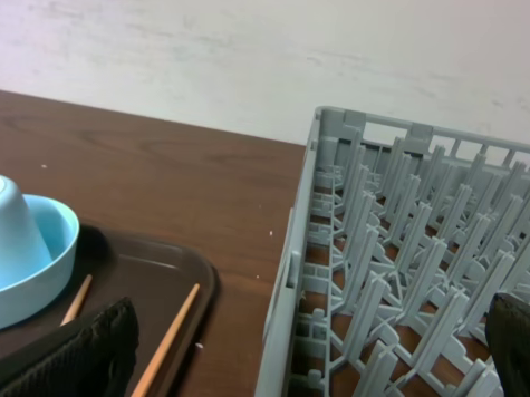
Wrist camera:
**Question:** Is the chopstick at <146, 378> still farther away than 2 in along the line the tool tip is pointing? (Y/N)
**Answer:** Y.

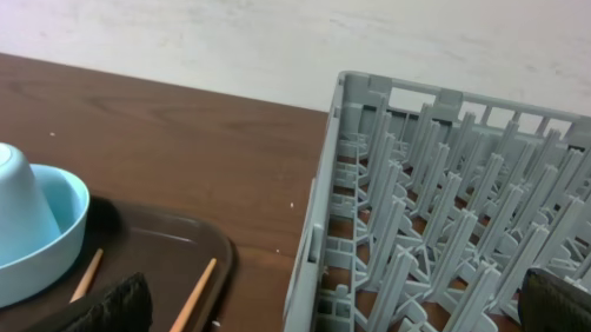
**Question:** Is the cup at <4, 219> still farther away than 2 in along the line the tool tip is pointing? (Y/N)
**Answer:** Y.

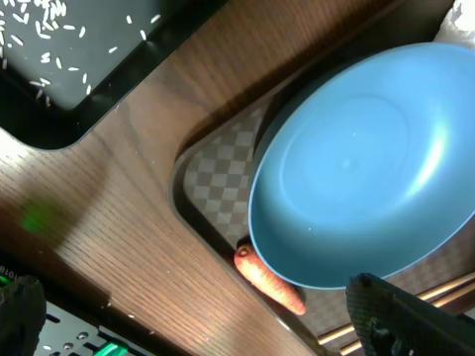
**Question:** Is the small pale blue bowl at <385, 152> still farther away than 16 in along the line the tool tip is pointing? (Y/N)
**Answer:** N.

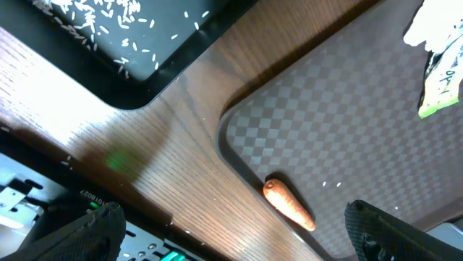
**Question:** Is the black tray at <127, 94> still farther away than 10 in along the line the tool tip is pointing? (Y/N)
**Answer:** N.

